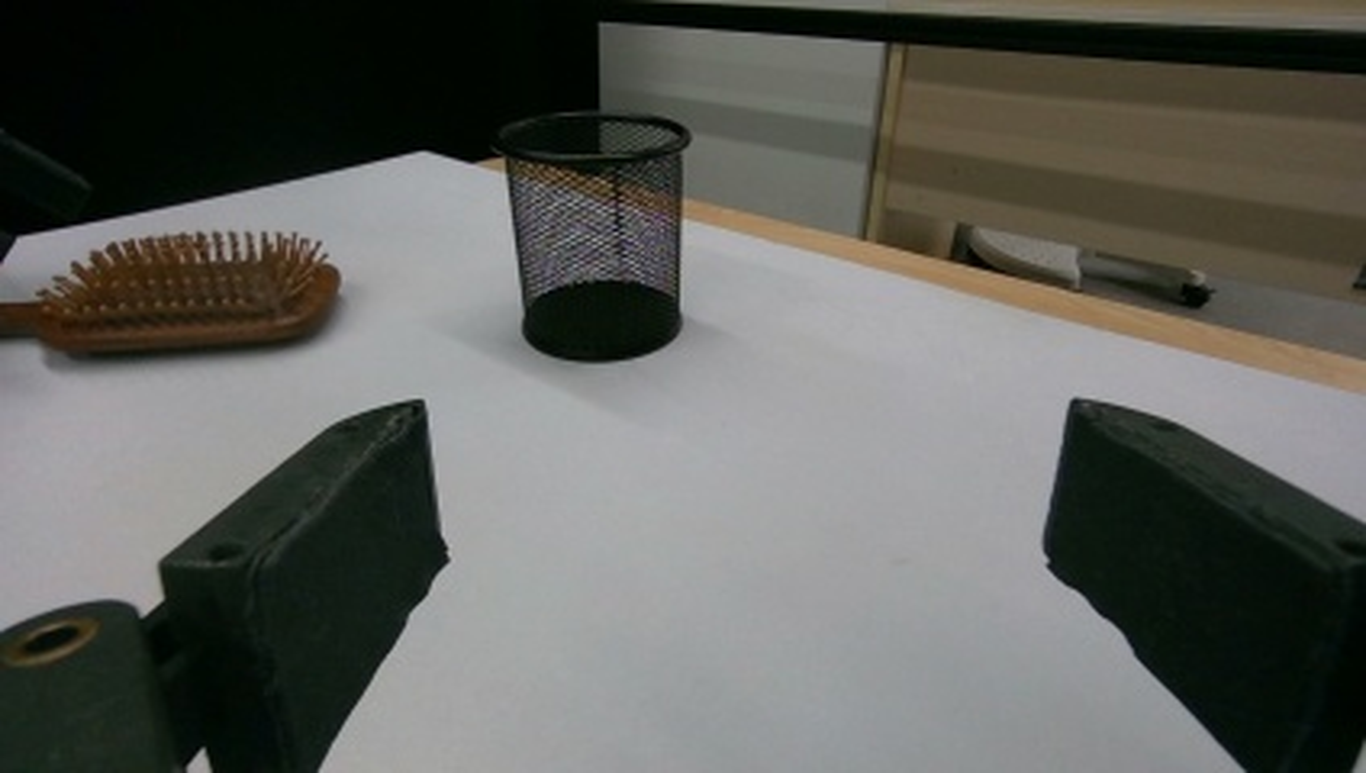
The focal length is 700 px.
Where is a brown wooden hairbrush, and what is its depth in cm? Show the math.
Location: (182, 291)
Edge pixels: (41, 298), (340, 282)
Apparent span = sqrt((340 - 41)**2 + (298 - 282)**2) = 299 px
Actual span ~ 14.3 cm
Depth = focal length * actual span / apparent span = 700 * 14.3 / 299 = 33.5 cm
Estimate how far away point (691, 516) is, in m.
0.243
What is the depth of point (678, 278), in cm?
34.5
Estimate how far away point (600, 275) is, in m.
0.312
